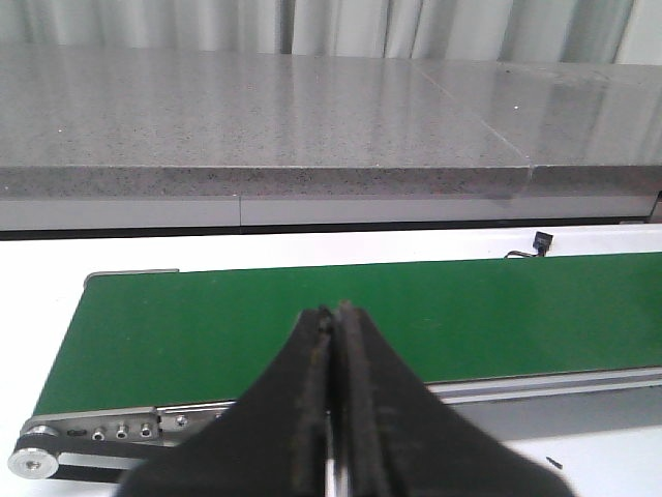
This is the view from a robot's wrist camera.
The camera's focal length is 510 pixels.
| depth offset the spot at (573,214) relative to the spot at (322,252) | 9.9 centimetres |
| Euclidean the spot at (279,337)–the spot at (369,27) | 94.3 centimetres |
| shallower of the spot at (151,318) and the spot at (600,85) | the spot at (151,318) |
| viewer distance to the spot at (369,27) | 116.1 centimetres |
